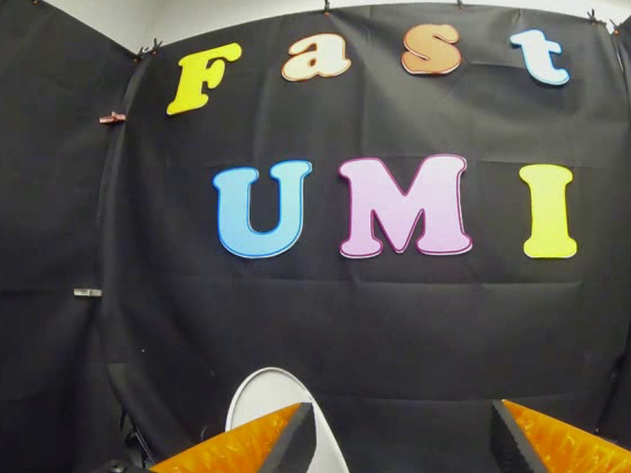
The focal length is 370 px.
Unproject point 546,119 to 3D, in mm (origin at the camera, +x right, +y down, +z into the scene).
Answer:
(690, -445, 928)

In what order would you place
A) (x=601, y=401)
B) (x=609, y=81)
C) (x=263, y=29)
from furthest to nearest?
(x=263, y=29), (x=609, y=81), (x=601, y=401)

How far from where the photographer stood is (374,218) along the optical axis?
0.963 m

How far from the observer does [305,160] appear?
1057 millimetres

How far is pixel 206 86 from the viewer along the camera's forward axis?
4.051 ft

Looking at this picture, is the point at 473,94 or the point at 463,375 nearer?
the point at 463,375

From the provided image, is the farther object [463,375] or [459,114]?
[459,114]

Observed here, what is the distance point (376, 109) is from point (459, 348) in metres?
0.829

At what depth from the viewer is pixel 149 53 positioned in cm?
140.3

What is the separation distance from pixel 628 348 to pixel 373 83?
49.39 inches

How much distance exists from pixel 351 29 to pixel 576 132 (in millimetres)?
891

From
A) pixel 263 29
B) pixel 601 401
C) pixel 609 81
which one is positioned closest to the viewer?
pixel 601 401

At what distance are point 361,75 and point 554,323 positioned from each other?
1.051 metres

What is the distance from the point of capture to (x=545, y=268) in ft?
2.723

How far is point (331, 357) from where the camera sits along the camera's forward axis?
3.053 ft

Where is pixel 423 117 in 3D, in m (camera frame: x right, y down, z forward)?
(0.303, -0.413, 1.013)

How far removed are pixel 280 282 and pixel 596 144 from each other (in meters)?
1.079

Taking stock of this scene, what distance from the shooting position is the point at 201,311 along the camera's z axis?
104.5 centimetres

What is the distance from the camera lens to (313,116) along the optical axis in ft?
3.578

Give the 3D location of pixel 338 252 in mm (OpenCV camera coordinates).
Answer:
(60, 47, 968)

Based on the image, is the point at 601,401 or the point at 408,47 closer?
the point at 601,401

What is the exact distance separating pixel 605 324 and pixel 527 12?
1.366m

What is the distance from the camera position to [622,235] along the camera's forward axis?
79.4 centimetres
